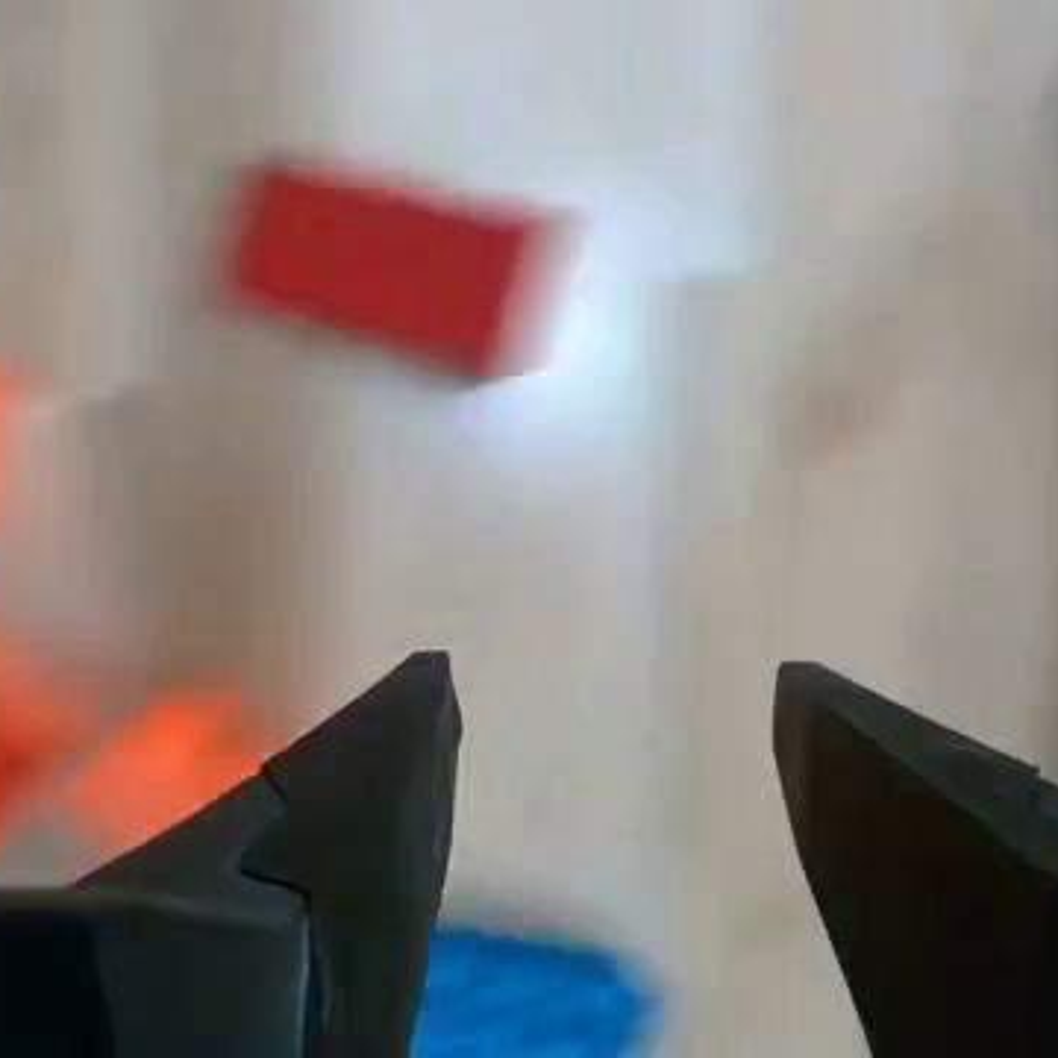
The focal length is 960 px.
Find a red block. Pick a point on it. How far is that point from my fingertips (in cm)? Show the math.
Where the fingertips would meet: pixel (631, 700), depth: about 10.9 cm
Red block: pixel (377, 260), depth: about 18.2 cm
Forward = object depth - fingertip depth = 18.2 - 10.9 = 7.3 cm
Right of the fingertips: about -4.1 cm
Down from the fingertips: about -7.1 cm
Distance = sqrt(forward^2 + right^2 + down^2) = sqrt(7.3^2 + (-4.1)^2 + (-7.1)^2) = 11.0 cm
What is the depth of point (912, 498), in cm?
22.6
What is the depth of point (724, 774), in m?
0.22
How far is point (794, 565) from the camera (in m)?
0.22
